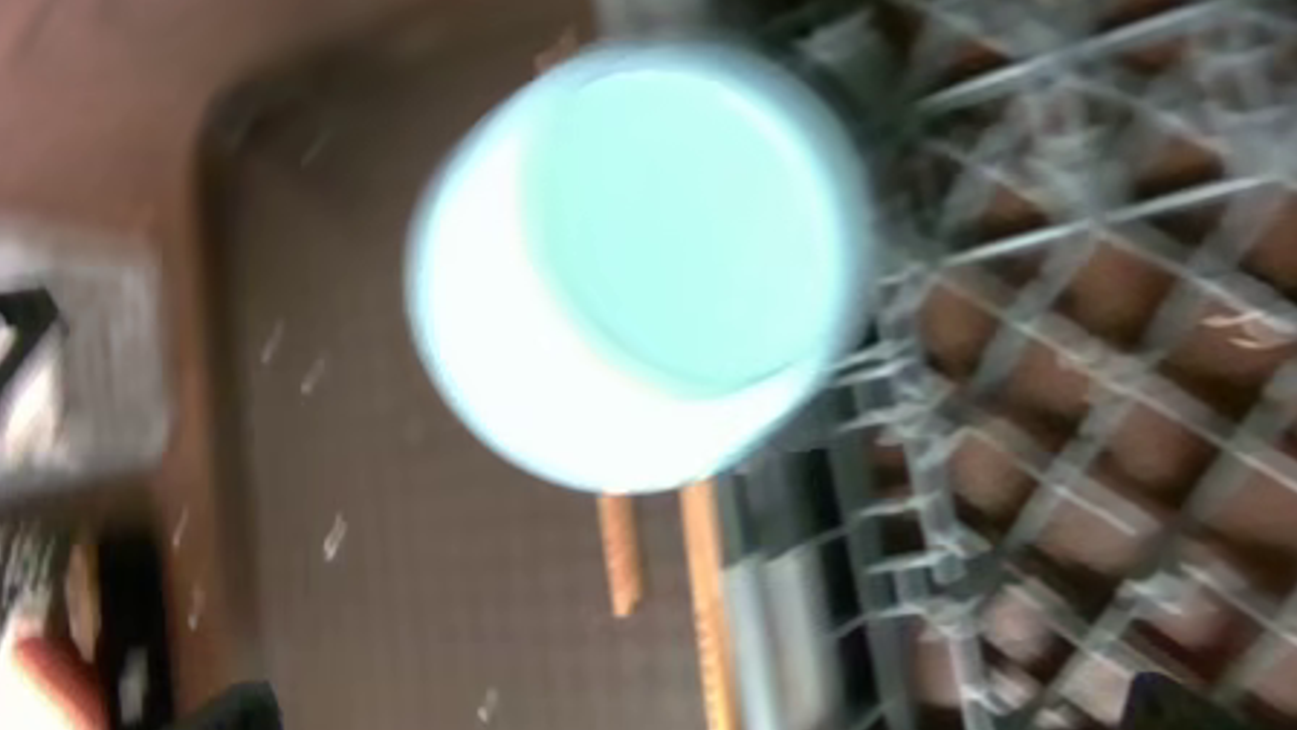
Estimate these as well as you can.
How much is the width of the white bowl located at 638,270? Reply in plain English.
It measures about 122 millimetres.
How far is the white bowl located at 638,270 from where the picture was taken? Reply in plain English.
219 millimetres, roughly.
